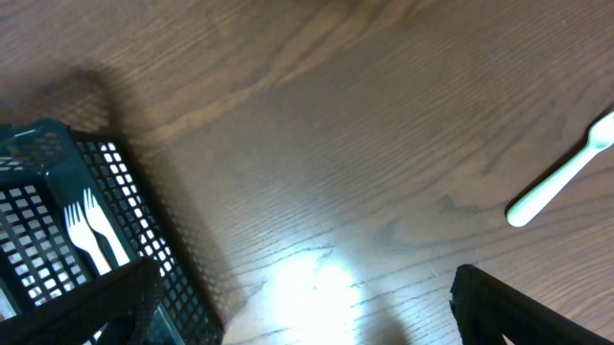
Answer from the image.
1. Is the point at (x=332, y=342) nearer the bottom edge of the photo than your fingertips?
yes
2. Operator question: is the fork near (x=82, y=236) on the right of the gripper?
no
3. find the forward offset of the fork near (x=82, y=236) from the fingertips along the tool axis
around 20.7 centimeters
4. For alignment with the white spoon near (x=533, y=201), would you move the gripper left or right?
right
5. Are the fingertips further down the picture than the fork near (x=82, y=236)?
yes
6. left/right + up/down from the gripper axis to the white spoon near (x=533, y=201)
23.2 centimeters to the right and 8.7 centimeters down
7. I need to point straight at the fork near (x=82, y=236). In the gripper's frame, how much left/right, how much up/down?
24.8 centimeters to the left and 13.7 centimeters down
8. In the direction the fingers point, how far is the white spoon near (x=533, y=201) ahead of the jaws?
around 20.2 centimeters
